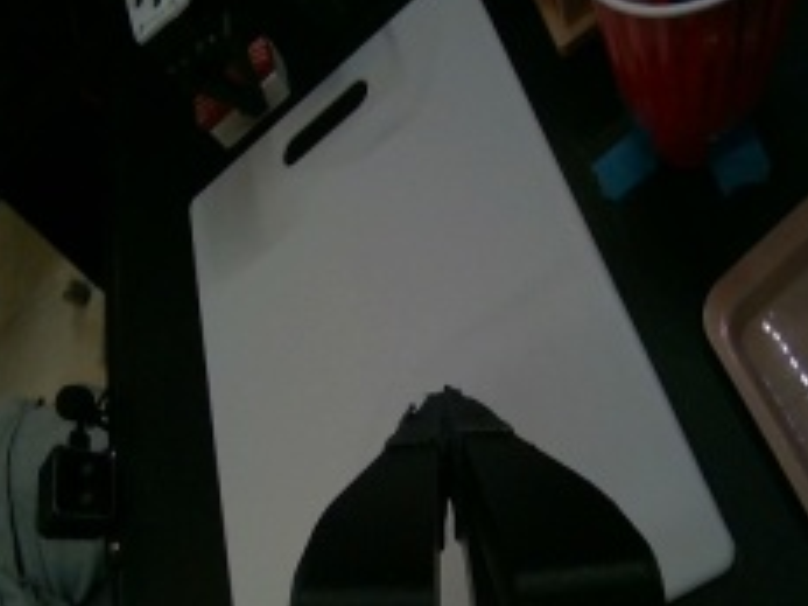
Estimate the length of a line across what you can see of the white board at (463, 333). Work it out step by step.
Actual size ≈ 27.1 cm
Edge pixels: (217, 448), (604, 269)
Apparent size = √((604 − 217)² + (448 − 269)²) = 426 px
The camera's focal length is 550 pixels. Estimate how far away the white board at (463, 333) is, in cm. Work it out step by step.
Depth = focal length × actual size / apparent size = 550 × 27.1 / 426 = 35.0 cm
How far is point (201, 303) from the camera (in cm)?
43.6
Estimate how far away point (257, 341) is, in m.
0.396
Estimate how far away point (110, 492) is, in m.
0.410
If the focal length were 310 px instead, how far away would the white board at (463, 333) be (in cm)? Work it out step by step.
Depth = focal length × actual size / apparent size = 310 × 27.1 / 426 = 19.7 cm
